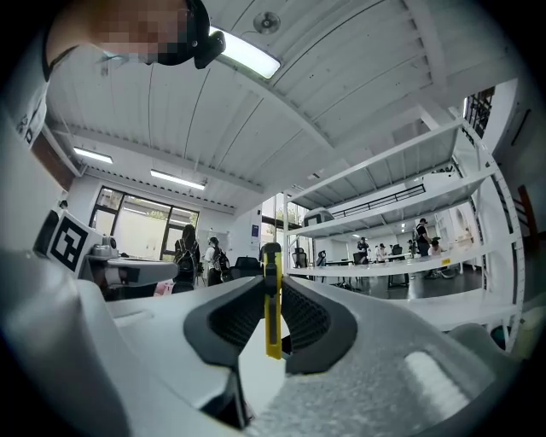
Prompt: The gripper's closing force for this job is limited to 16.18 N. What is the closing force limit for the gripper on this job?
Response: 16.18 N

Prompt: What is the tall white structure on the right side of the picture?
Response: It is a white shelving unit with several open shelves.

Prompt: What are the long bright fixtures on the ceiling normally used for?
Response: They are normally used to light up the room.

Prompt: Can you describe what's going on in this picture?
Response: A wide fisheye view shows a bright indoor room with a white ceiling, strip lights and large windows. Dark gripper jaws in the foreground hold a slim yellow and black tool above a pale surface. Several people and some white shelving can be seen in the background.

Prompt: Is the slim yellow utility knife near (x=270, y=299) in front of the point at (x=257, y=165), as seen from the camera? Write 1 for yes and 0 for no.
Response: 1

